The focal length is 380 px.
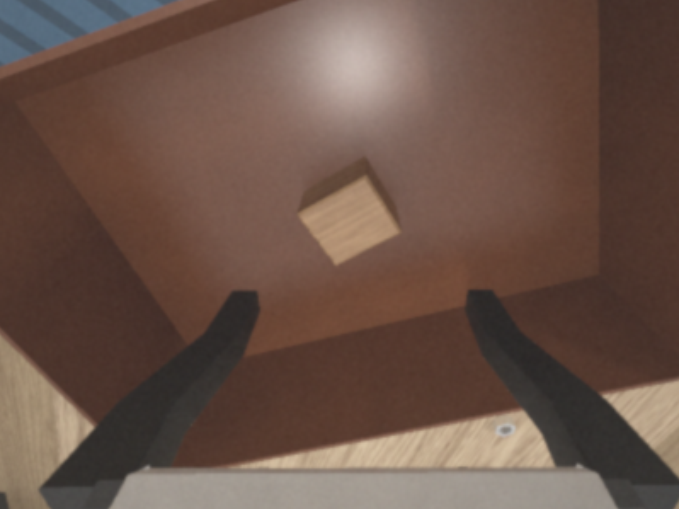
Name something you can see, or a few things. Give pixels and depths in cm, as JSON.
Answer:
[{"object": "block", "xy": [349, 211], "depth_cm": 19.3}, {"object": "nut", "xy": [504, 424], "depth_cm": 32.6}, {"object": "bin", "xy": [472, 114], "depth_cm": 19.5}]

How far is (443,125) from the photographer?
7.84 inches

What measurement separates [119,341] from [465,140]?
23.3cm

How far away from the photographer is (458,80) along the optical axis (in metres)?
0.19

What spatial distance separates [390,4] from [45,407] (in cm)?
188.5

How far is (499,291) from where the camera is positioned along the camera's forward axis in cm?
25.8

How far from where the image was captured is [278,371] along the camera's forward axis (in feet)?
0.90

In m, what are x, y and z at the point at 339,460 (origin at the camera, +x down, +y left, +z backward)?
(0.194, -0.002, -0.375)

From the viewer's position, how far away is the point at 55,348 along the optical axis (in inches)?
7.83

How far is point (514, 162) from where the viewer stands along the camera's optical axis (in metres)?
0.21

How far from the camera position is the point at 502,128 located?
19.8 centimetres

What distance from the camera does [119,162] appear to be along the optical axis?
0.723ft

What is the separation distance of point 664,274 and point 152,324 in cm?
29.9

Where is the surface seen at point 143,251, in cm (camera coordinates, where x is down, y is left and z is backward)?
(-0.3, 12.5, -25.2)
